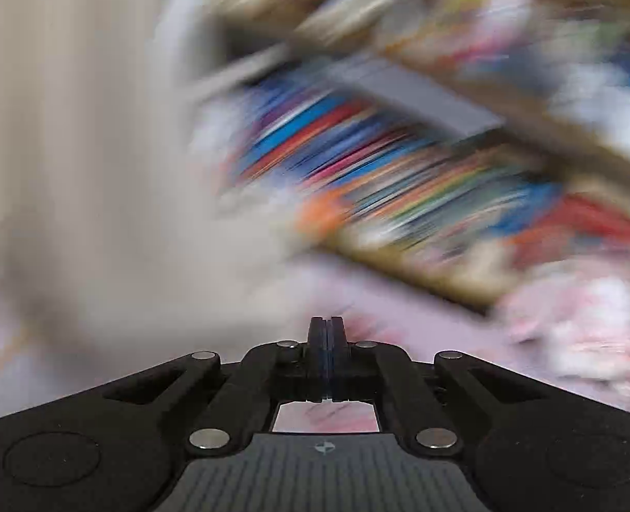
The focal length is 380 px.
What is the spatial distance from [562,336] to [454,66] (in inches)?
15.79

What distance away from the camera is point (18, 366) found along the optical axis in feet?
0.704

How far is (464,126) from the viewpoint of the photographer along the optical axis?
480 millimetres

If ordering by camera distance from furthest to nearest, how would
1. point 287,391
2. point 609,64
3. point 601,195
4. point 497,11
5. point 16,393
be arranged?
1. point 601,195
2. point 497,11
3. point 609,64
4. point 16,393
5. point 287,391

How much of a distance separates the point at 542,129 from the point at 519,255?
213mm

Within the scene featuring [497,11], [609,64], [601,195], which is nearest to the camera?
[609,64]

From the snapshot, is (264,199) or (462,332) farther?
(264,199)

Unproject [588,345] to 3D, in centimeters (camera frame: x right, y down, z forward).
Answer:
(37.0, 12.8, 42.0)

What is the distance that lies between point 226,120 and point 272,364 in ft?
1.703

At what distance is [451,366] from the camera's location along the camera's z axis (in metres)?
0.084

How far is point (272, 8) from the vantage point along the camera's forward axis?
0.475m

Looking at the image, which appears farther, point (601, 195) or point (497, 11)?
point (601, 195)

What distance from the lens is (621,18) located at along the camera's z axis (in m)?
0.319

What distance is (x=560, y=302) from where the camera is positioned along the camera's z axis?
46.3 cm

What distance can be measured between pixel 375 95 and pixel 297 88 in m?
0.137

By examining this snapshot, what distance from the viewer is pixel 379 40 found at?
18.10 inches

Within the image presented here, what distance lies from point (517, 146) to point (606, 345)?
14.15 inches

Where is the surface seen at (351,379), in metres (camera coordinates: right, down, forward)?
(0.009, 0.030, 0.091)

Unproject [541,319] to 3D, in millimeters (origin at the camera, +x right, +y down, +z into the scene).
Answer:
(320, 94, 476)

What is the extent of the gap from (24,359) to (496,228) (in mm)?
627

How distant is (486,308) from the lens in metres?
0.551

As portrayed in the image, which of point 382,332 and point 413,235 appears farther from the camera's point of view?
point 413,235

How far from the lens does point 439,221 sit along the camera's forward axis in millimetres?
591
